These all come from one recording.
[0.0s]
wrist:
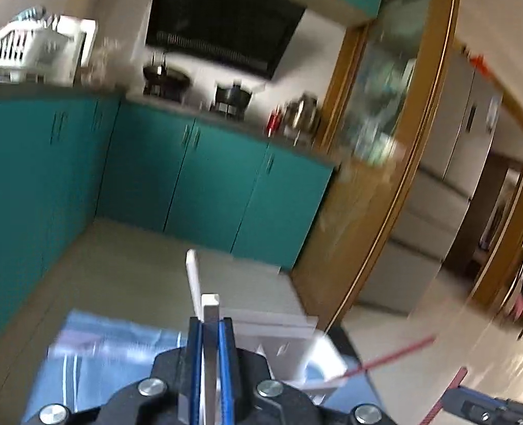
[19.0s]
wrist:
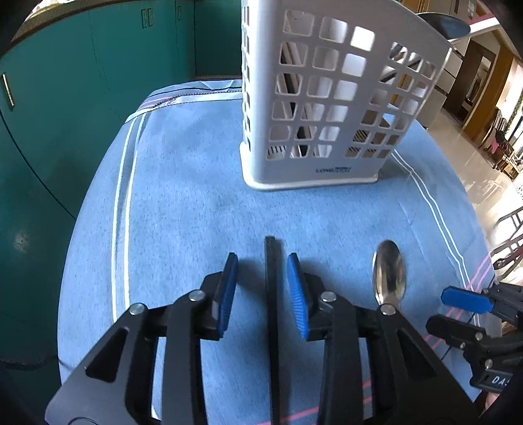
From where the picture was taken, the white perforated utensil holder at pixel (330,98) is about 10 centimeters away.
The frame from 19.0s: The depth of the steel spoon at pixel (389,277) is 12 centimeters.
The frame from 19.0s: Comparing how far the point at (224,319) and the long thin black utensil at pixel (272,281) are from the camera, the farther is the long thin black utensil at pixel (272,281).
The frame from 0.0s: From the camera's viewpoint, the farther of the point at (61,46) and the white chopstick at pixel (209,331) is the point at (61,46).
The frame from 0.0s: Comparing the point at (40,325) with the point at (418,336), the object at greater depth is the point at (418,336).
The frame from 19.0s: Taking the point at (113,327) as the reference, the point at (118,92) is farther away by 46 centimeters.
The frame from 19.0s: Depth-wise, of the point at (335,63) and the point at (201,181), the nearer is the point at (335,63).
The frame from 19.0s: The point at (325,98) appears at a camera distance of 10 centimeters.
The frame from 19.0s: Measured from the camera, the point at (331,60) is 8 centimeters away.
